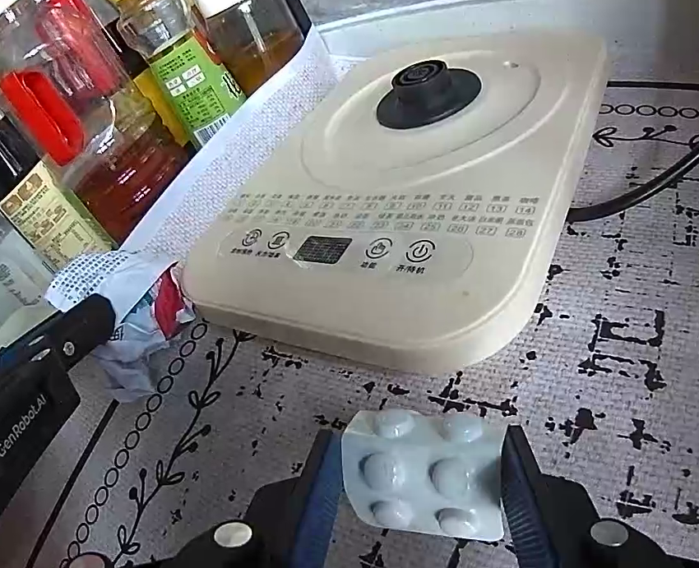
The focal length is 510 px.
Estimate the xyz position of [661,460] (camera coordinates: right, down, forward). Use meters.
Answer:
(0.087, 0.050, 0.117)

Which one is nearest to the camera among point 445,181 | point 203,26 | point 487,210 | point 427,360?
point 427,360

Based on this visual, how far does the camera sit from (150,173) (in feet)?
0.97

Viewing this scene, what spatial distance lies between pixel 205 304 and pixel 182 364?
4.4cm

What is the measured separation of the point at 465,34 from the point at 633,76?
11.0 centimetres

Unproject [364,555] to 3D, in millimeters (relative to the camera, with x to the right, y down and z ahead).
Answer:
(3, 83, 140)

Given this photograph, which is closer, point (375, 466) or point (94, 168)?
point (375, 466)

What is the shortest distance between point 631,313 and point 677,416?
0.04 m

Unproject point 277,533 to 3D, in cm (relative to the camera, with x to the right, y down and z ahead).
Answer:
(-1.3, 4.2, 7.9)

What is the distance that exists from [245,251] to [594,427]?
162 mm

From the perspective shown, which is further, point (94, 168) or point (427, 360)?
point (94, 168)

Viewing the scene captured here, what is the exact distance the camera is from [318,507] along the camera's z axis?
0.299 feet

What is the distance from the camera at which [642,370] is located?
13.8 cm

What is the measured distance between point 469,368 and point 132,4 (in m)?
0.29

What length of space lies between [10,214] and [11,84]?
0.10 meters

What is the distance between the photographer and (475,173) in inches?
7.58

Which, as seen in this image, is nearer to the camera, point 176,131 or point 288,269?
point 288,269

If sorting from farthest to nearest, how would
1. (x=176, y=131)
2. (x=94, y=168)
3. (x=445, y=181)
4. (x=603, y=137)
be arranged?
(x=176, y=131) → (x=94, y=168) → (x=603, y=137) → (x=445, y=181)

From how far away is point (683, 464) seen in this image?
0.370 feet

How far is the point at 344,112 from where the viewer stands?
0.28m

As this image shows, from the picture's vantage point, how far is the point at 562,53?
0.23 meters

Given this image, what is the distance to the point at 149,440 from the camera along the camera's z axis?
0.22 metres

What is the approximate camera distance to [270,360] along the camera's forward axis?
216 mm
